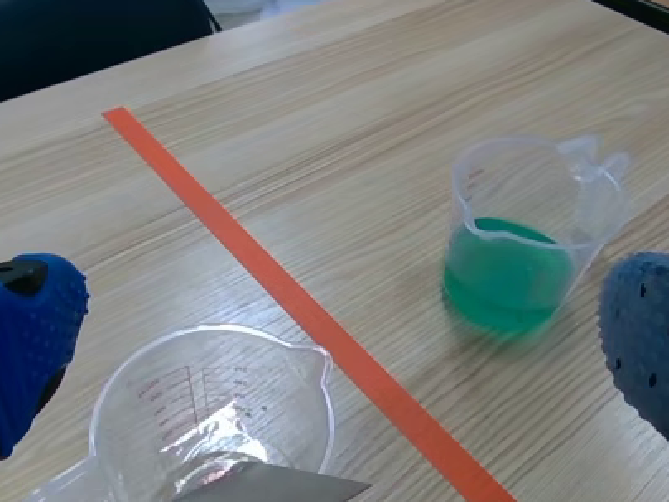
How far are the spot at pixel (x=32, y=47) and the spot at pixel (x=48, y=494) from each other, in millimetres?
~455 millimetres

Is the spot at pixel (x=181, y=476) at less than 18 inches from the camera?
yes

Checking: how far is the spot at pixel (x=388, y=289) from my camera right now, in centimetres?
~41.7 centimetres

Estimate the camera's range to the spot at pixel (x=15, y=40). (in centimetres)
~55.1 centimetres

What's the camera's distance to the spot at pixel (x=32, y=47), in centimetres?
~55.9 centimetres

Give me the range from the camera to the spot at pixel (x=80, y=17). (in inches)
~22.8 inches

